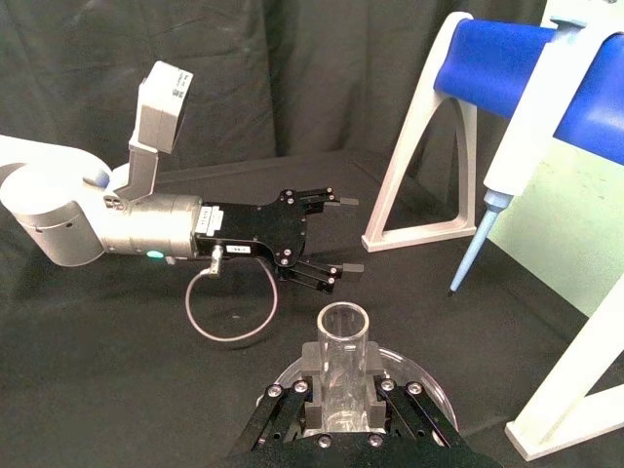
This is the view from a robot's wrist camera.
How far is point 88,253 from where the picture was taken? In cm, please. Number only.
34.1
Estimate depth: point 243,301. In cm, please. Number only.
42.2
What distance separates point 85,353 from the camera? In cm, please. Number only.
36.6
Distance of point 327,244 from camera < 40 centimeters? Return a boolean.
False
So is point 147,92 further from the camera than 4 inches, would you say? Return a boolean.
True
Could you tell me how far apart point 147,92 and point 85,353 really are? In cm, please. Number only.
27.1
